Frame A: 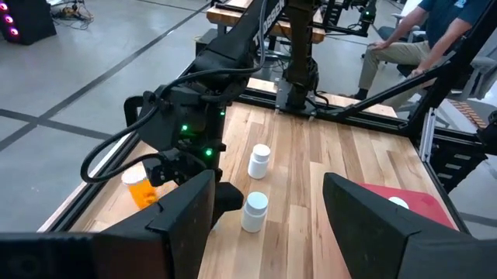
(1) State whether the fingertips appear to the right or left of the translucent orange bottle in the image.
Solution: right
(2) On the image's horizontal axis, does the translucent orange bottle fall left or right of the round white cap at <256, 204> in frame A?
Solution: left
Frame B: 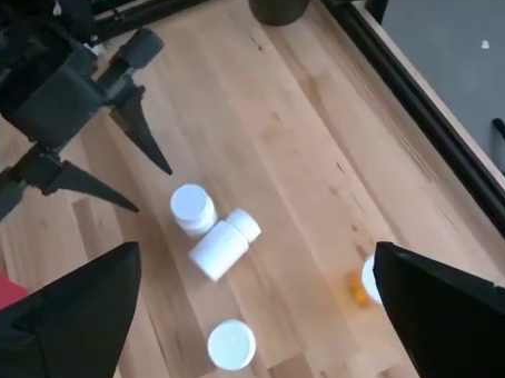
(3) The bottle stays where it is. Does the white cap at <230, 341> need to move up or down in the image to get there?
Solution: up
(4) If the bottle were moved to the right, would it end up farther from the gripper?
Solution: no
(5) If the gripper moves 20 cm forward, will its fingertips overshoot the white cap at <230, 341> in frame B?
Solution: yes
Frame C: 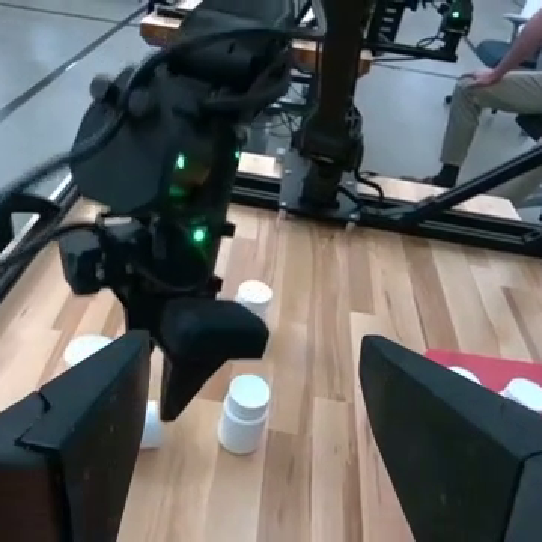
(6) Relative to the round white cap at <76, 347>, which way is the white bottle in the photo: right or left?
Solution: right
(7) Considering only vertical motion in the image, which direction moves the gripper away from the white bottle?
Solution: up
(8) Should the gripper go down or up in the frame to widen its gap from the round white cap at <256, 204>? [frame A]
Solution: up
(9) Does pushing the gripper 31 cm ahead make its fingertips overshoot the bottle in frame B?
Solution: yes
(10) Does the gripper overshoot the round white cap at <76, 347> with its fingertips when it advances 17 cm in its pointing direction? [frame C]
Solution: no
